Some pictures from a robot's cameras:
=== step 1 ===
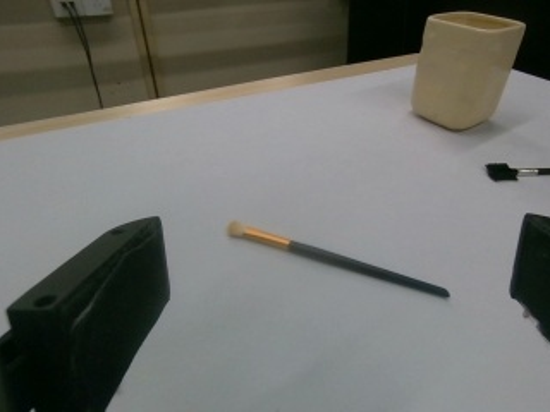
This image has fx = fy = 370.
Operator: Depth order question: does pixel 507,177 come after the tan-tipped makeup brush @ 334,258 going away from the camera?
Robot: Yes
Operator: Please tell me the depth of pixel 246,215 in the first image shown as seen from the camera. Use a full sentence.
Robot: The distance from the camera to pixel 246,215 in the first image shown comes out to 29.9 cm.
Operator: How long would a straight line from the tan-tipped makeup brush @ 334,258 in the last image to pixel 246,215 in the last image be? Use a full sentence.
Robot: Between the tan-tipped makeup brush @ 334,258 in the last image and pixel 246,215 in the last image, the distance is 8.2 cm.
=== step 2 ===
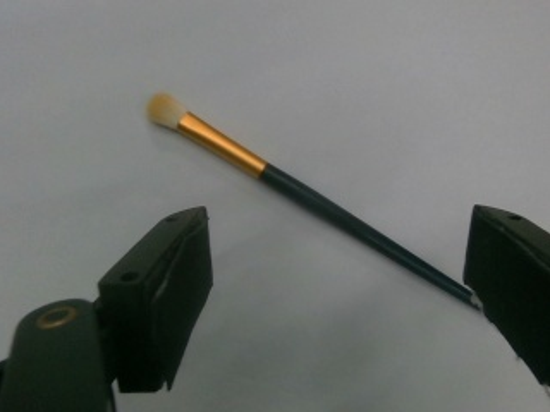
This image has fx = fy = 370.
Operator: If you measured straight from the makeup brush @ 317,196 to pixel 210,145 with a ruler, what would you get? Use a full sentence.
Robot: Measured in 3D, the distance from the makeup brush @ 317,196 to pixel 210,145 is 4.6 cm.
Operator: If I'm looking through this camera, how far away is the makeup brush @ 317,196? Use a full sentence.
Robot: From where the picture was taken, the makeup brush @ 317,196 is about 14.7 cm away.
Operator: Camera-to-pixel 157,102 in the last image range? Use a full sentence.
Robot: The depth at pixel 157,102 in the last image is 14.8 cm.
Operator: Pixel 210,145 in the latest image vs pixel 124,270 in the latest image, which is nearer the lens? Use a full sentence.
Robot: Of pixel 210,145 in the latest image and pixel 124,270 in the latest image, the lower depth value goes to pixel 124,270 in the latest image.
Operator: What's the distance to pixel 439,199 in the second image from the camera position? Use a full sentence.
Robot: Along the camera's viewing axis, pixel 439,199 in the second image is 15.8 cm out.
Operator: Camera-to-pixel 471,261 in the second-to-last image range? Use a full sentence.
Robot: Pixel 471,261 in the second-to-last image is at a depth of 25.3 cm.
